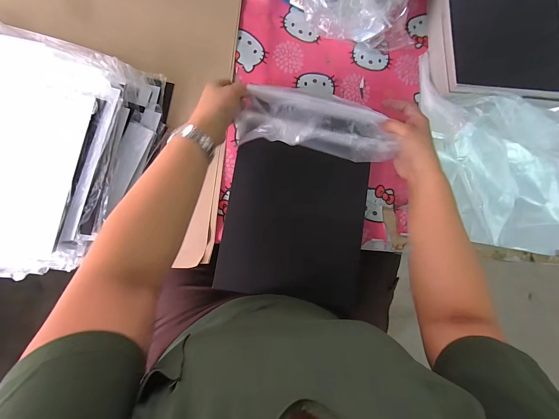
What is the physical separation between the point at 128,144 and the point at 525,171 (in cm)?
76.1

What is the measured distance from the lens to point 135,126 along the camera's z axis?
0.454 metres

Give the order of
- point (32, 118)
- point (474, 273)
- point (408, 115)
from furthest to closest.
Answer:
1. point (32, 118)
2. point (408, 115)
3. point (474, 273)

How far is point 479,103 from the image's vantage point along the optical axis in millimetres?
500

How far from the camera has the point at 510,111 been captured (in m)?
0.503

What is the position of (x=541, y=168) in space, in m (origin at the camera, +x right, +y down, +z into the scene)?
(0.531, -0.082, 0.526)

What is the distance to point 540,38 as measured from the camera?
1.910 feet

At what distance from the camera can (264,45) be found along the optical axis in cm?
52.1

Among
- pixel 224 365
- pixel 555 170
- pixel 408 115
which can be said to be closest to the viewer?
pixel 224 365

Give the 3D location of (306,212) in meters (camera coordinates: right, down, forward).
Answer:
(0.061, 0.006, 0.588)

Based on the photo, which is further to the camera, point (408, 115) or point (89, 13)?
point (89, 13)

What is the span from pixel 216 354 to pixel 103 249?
0.492 feet

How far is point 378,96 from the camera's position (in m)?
0.543

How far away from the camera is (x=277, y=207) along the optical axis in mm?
616

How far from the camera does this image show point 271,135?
1.254 feet

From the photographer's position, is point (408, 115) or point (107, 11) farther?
point (107, 11)

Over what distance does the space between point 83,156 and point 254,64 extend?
346 millimetres

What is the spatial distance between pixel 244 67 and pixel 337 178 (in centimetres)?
28.9

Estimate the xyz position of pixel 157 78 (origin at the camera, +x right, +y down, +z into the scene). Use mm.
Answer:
(-224, -240, 478)

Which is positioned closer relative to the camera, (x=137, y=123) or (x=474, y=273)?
(x=474, y=273)

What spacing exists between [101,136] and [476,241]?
0.732 m

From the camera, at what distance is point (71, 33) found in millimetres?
494

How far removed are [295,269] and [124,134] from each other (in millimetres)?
424
